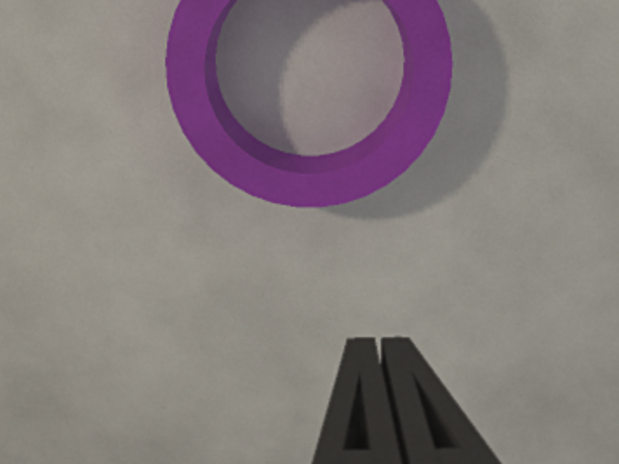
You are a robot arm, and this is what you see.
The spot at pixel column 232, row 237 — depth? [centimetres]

It's roughly 25.3 centimetres from the lens.

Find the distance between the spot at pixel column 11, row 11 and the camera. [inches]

Close to 8.4 inches.

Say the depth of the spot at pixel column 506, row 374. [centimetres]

It's 28.2 centimetres away.

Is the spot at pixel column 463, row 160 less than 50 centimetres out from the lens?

Yes.

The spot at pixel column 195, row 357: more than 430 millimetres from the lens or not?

No.

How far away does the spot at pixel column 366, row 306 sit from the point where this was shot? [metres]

Close to 0.267 metres.

